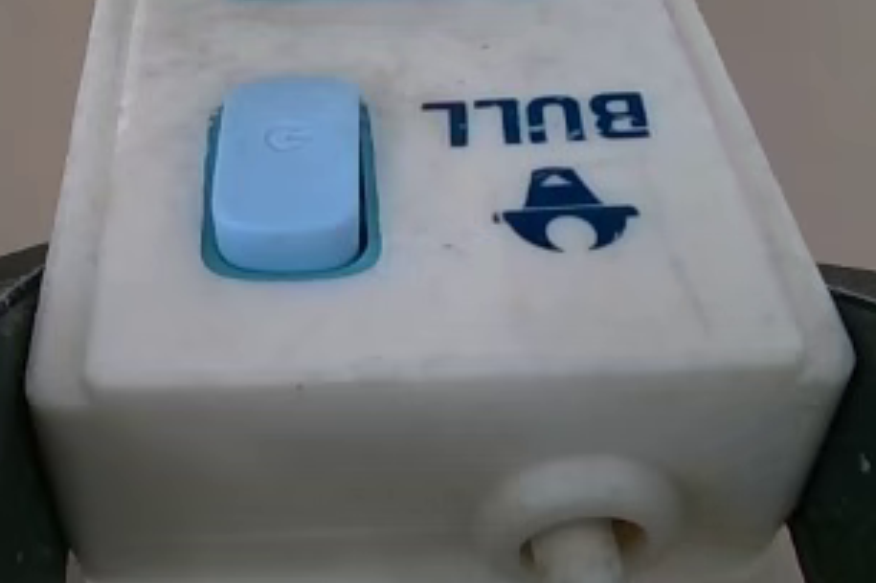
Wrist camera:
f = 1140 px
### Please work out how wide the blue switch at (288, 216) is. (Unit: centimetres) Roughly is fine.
About 1 centimetre across.

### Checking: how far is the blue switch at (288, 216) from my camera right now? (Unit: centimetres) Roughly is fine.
The blue switch at (288, 216) sits about 8 centimetres away.

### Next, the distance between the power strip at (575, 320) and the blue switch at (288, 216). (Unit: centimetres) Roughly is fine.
Estimated: 2 centimetres.

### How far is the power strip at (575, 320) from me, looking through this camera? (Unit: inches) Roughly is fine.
Estimated at 3 inches.

